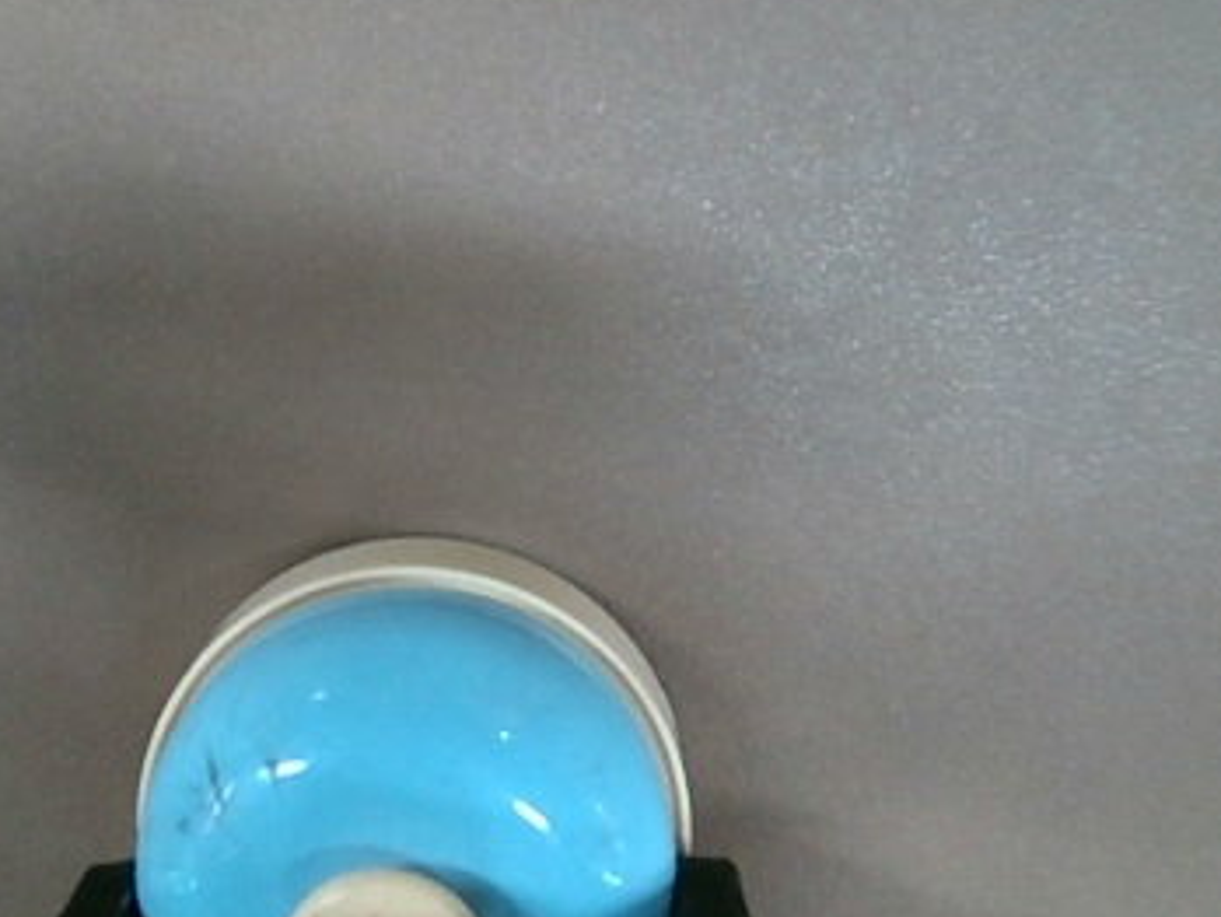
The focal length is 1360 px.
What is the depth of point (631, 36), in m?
0.15
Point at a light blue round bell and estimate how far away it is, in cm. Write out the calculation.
Pixel: (414, 817)
Edge pixels: (145, 788), (670, 893)
Span in pixels = sqrt((670 - 145)^2 + (893 - 788)^2) = 535 px
True span ≈ 5.5 cm
Depth = focal length * true span / span in pixels = 1360 * 5.5 / 535 = 14.0 cm
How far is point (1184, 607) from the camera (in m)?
0.16
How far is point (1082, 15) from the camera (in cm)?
15.2
